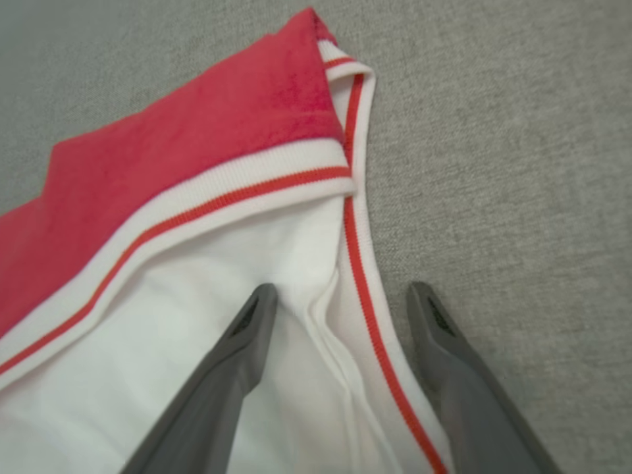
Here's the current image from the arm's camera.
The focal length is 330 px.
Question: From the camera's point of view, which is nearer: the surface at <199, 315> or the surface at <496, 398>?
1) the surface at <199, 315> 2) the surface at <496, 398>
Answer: 2) the surface at <496, 398>

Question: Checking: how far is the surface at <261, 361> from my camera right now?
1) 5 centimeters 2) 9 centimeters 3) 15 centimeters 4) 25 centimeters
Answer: 2) 9 centimeters

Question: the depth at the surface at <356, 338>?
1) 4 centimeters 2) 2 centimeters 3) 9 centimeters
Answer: 3) 9 centimeters

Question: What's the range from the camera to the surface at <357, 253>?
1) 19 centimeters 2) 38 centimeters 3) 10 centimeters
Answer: 3) 10 centimeters

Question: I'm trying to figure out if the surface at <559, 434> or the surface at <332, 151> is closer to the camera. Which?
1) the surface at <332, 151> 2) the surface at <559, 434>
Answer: 2) the surface at <559, 434>

